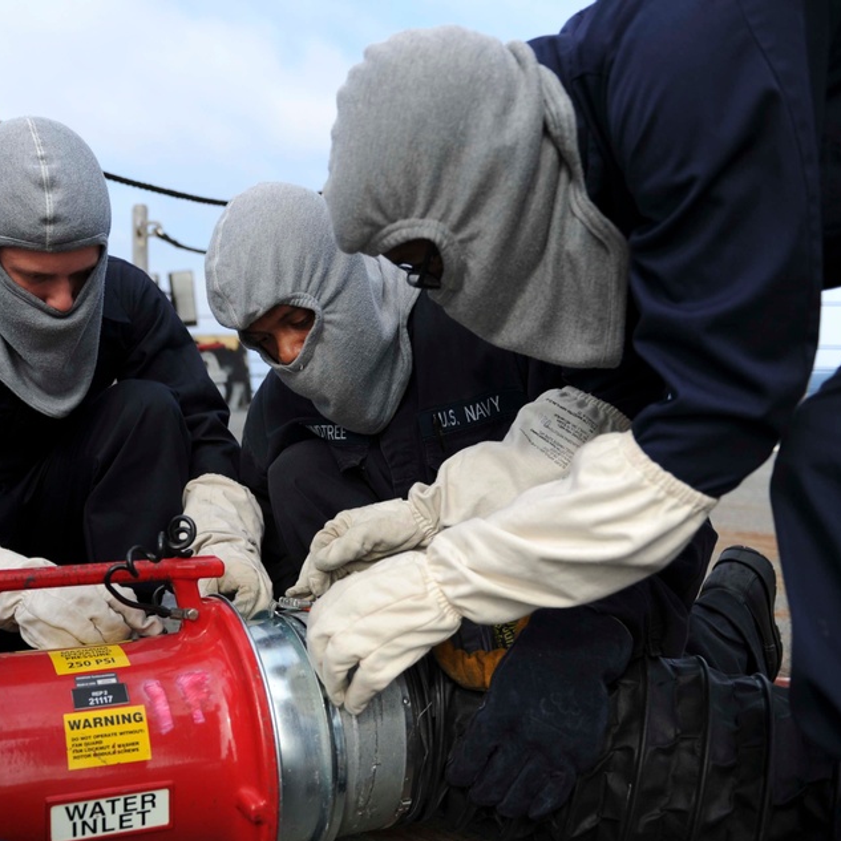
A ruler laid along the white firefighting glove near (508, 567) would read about 0.38 metres.
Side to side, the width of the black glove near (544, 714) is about 0.13 metres.
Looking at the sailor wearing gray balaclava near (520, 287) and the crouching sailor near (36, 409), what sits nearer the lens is the sailor wearing gray balaclava.
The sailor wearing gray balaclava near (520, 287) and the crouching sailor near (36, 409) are 0.79 metres apart.
